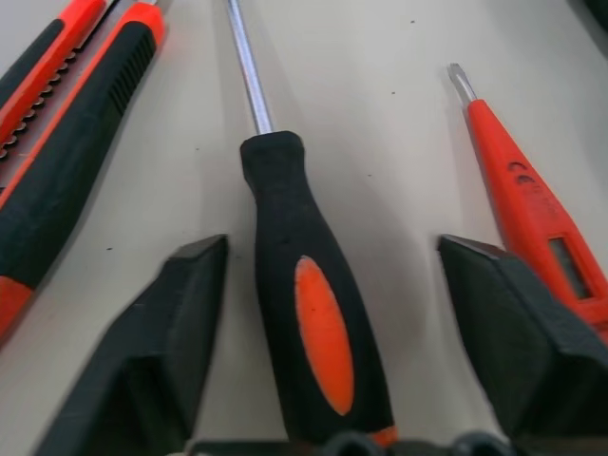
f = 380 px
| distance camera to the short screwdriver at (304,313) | 7.9 cm |
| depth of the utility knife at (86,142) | 10.4 cm |
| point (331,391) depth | 7.4 cm |
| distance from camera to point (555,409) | 6.3 cm |
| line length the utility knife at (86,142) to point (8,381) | 6.4 cm |
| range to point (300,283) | 8.2 cm |
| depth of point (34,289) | 9.5 cm |
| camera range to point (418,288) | 10.1 cm |
